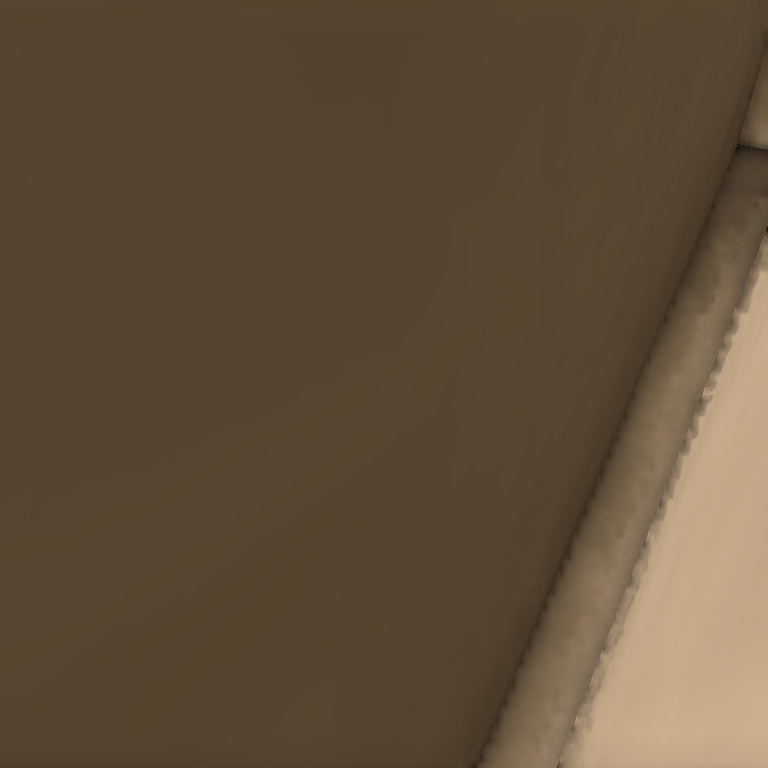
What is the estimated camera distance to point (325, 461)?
19.8cm

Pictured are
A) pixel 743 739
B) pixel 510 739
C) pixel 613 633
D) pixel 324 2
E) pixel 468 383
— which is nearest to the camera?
pixel 743 739

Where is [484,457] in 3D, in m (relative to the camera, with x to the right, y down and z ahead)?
(0.054, 0.040, 0.370)

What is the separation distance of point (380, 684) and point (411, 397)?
17.8cm

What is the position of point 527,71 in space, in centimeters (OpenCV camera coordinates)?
(4.8, -10.5, 23.1)

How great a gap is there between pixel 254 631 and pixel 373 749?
0.746 feet

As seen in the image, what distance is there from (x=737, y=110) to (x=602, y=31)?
0.897 meters

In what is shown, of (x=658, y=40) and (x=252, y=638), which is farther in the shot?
(x=658, y=40)

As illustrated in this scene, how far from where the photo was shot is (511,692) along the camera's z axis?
3.351 ft

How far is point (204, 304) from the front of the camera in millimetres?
129

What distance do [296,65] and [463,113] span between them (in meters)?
0.083

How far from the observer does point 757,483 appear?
0.419 feet

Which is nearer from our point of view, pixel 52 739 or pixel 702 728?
pixel 702 728

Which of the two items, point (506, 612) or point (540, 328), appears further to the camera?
point (506, 612)

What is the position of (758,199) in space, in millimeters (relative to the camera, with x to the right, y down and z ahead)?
(676, -333, 1239)

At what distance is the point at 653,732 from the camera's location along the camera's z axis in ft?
0.444

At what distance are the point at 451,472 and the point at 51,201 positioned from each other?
9.84 inches

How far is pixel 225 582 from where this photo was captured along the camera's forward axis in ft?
0.563

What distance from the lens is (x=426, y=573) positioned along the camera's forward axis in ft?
1.138

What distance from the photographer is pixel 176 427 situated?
0.134m

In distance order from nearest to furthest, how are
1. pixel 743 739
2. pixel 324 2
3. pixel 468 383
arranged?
pixel 743 739, pixel 324 2, pixel 468 383

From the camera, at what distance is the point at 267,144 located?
12.9 cm
